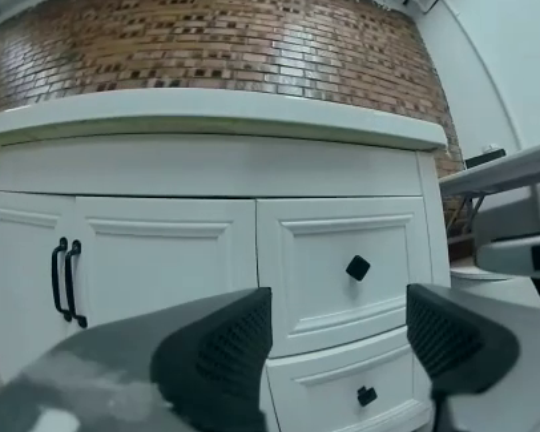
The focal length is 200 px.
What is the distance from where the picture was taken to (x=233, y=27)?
787 mm

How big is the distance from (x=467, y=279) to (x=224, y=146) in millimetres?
763

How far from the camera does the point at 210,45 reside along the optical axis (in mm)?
775

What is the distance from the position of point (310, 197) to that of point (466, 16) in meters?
1.586

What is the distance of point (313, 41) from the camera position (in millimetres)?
790

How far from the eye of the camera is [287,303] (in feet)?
0.893

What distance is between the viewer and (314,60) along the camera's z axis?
0.781 metres

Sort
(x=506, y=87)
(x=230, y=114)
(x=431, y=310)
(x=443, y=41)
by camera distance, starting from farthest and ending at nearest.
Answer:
1. (x=443, y=41)
2. (x=506, y=87)
3. (x=230, y=114)
4. (x=431, y=310)

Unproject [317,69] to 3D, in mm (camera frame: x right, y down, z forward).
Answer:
(185, -689, 777)

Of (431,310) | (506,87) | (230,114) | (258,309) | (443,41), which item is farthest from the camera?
(443,41)

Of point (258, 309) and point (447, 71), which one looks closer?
point (258, 309)

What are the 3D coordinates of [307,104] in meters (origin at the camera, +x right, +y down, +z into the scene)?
(0.047, -0.160, 0.256)

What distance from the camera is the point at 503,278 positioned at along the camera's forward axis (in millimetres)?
317

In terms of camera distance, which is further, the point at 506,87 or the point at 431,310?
the point at 506,87

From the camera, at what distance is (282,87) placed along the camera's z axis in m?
0.766

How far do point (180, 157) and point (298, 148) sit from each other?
0.170 metres

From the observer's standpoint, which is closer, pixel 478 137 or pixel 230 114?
pixel 230 114

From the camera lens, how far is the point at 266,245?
0.275 meters

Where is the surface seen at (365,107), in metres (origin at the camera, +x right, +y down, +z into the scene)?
(0.421, -0.509, 0.768)

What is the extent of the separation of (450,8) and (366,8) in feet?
1.974

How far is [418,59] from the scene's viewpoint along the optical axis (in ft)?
2.648

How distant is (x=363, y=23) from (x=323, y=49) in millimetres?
469

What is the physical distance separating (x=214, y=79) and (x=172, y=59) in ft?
0.846
